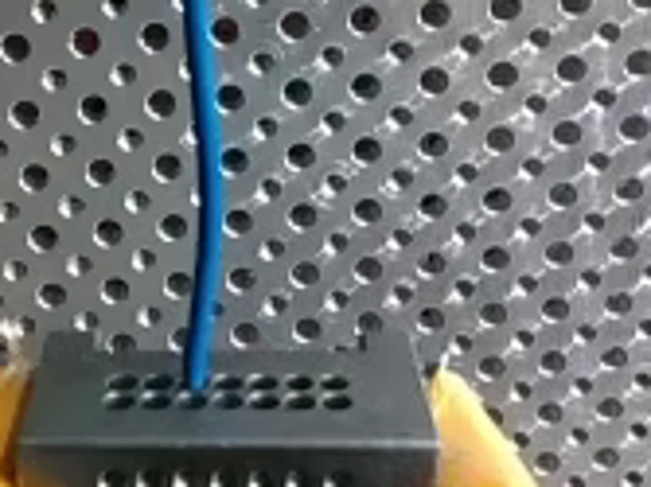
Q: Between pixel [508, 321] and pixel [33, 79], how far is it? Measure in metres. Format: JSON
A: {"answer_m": 0.170}
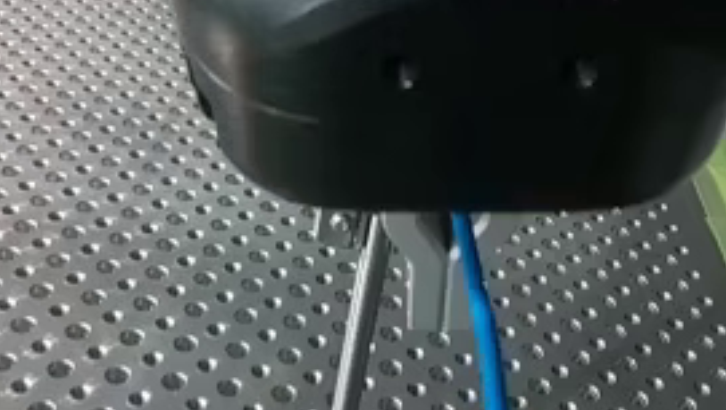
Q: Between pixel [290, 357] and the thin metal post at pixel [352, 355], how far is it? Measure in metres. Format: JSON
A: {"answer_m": 0.095}
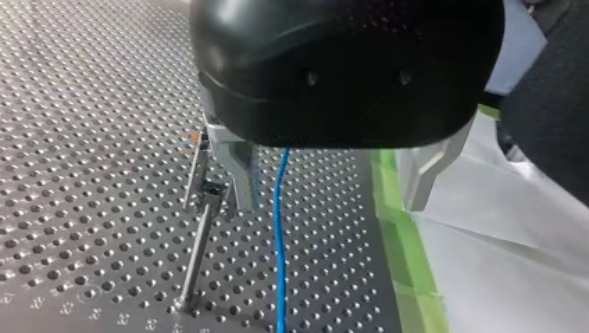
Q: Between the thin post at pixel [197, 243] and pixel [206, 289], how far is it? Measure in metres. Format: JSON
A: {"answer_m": 0.078}
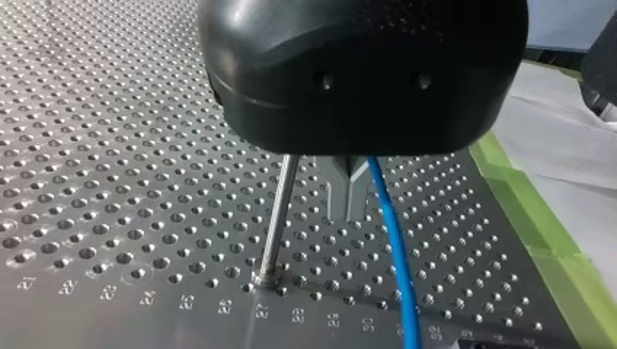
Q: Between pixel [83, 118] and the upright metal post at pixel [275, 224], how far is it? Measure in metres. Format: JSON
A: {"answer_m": 0.217}
